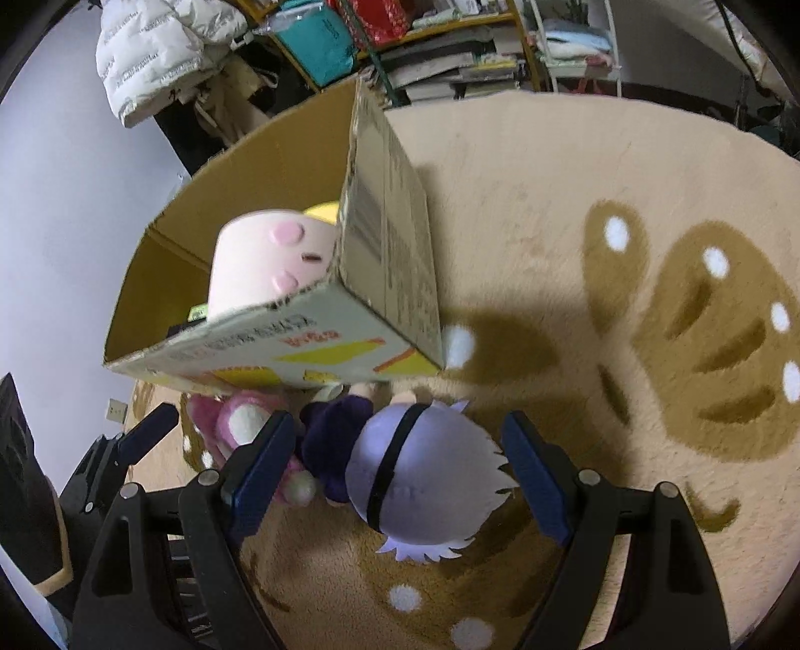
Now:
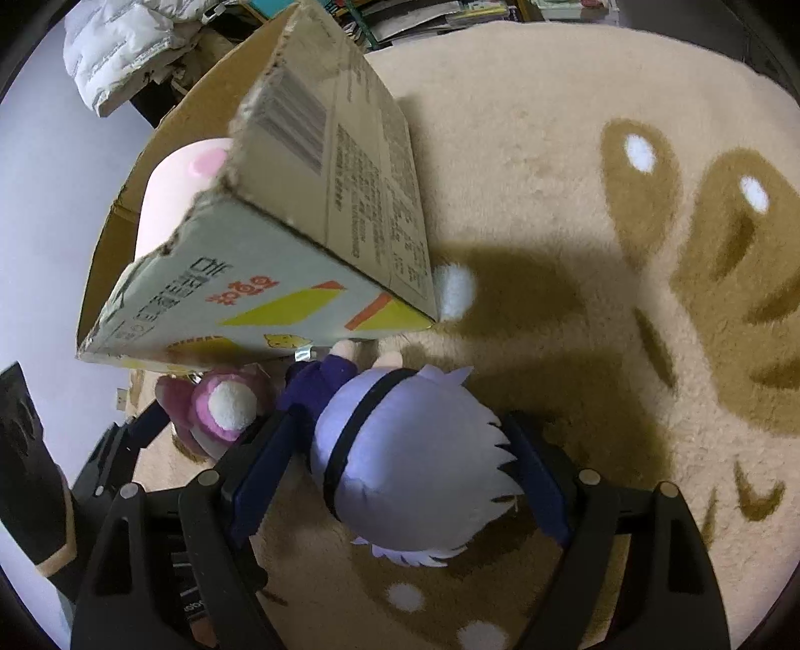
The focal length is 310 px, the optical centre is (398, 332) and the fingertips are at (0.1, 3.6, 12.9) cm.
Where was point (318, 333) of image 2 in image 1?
[348, 373]
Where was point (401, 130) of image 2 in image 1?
[421, 205]
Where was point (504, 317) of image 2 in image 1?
[496, 368]
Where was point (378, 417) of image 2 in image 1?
[415, 437]
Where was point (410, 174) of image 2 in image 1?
[428, 245]
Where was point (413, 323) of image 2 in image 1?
[425, 370]
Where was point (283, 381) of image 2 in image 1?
[301, 410]
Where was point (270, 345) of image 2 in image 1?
[304, 379]
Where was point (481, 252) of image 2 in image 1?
[480, 316]
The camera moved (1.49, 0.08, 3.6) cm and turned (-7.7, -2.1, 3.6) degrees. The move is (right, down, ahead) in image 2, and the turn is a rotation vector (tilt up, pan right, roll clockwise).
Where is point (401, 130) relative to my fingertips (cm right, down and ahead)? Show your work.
Same point in image 1: (421, 205)
Lens distortion: too large to triangulate
Depth by eye ≈ 14.7 cm
Right of the camera ≈ 0.1 cm
Down from the camera ≈ -11.3 cm
Offset = (right, down, depth) − fingertips = (0.1, -11.3, 14.7) − (0.1, 3.6, 12.9) = (0.0, -14.9, 1.8) cm
Between the fingers? no
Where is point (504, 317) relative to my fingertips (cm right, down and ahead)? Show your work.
Same point in image 1: (496, 368)
Lens distortion: small
With the camera's turn undone = (496, 368) rotated by (7.7, 2.1, -3.6) degrees = (509, 320)
Disparity in x = 509 − 504 = 5 px, too small to triangulate
Depth by eye ≈ 12.1 cm
Right of the camera ≈ 4.3 cm
Down from the camera ≈ -0.6 cm
Offset = (right, down, depth) − fingertips = (4.3, -0.6, 12.1) − (0.1, 3.6, 12.9) = (4.2, -4.2, -0.8) cm
Between the fingers? no
